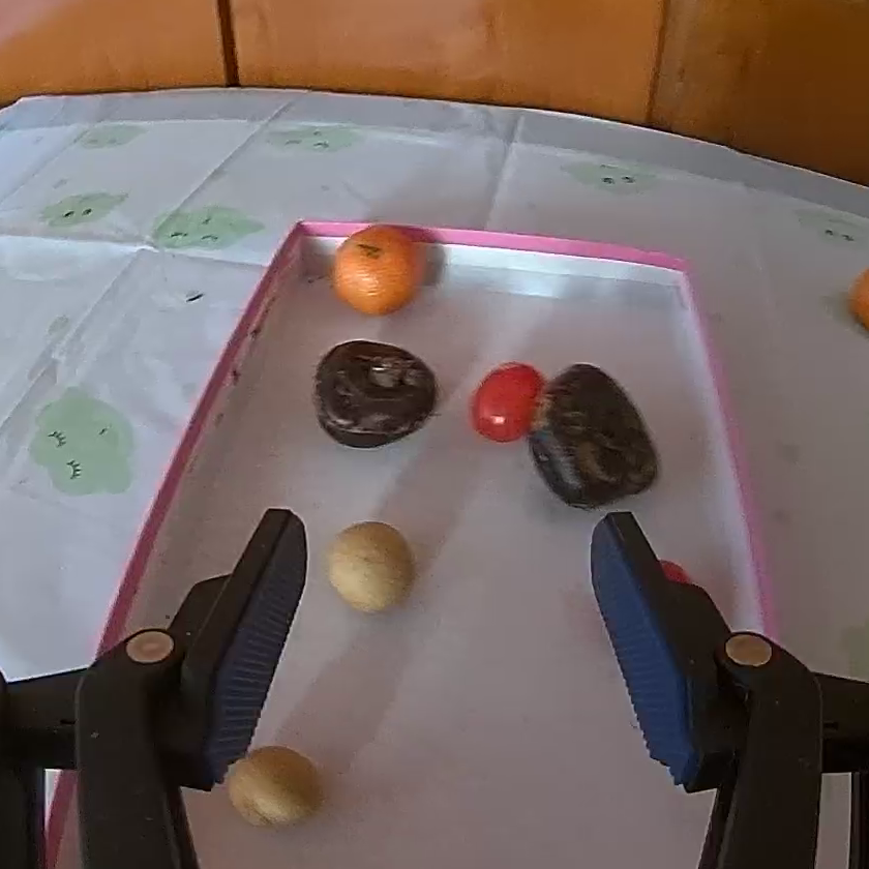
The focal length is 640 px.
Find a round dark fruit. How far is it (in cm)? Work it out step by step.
Location: (376, 393)
Opposite edges: (313, 394), (438, 394)
Apparent size = 438 - 313 = 125 px
True size ≈ 4.5 cm
Distance from the camera = focal length * true size / apparent size = 640 * 4.5 / 125 = 23.0 cm
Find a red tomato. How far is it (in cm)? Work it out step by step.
Location: (505, 401)
Opposite edges: (491, 440), (519, 362)
Apparent size = sqrt((519 - 491)^2 + (440 - 362)^2) = 83 px
True size ≈ 3.0 cm
Distance from the camera = focal length * true size / apparent size = 640 * 3.0 / 83 = 23.1 cm
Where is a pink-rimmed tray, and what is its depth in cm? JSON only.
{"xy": [710, 379], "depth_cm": 23.5}
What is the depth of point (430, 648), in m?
0.180
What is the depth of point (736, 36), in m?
0.416
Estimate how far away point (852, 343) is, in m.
0.298
